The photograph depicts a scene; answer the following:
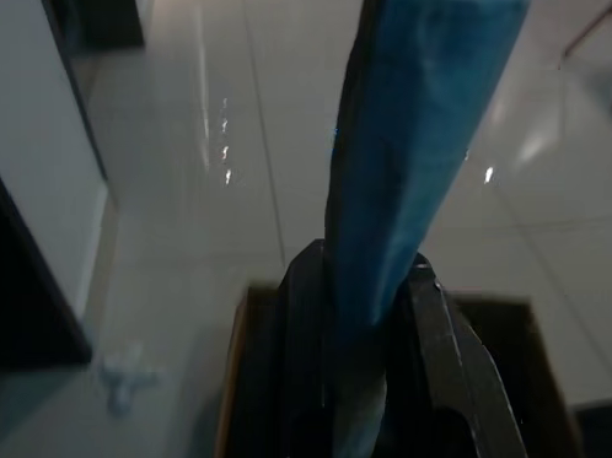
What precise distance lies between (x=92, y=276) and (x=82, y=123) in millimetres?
283

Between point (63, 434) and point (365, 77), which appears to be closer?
point (365, 77)

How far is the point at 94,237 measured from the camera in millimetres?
926

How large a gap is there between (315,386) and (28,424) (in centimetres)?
87.1

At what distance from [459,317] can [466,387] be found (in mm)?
11

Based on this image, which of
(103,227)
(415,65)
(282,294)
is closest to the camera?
(415,65)

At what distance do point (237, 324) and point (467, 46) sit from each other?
0.735 m

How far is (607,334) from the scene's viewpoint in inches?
33.69

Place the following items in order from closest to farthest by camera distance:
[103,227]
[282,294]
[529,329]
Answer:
[282,294] → [529,329] → [103,227]

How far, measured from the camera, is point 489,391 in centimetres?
6.7

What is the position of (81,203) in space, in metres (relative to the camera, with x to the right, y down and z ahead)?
(-0.395, -0.046, 0.885)

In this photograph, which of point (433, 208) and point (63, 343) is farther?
point (63, 343)

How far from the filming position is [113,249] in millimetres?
962

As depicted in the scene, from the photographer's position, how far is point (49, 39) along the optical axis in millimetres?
811

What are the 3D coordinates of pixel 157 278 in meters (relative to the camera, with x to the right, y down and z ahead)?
(-0.271, 0.089, 0.921)

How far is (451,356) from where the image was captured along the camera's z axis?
69mm

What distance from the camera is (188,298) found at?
35.27 inches

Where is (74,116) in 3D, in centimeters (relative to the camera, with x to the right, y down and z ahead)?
(-41.1, -20.1, 88.3)

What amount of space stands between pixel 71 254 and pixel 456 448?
86.5 cm

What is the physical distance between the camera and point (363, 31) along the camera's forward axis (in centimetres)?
5.7

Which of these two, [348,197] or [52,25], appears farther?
[52,25]

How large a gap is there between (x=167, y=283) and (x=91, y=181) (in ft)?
0.791

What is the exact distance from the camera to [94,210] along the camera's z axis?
3.096 feet
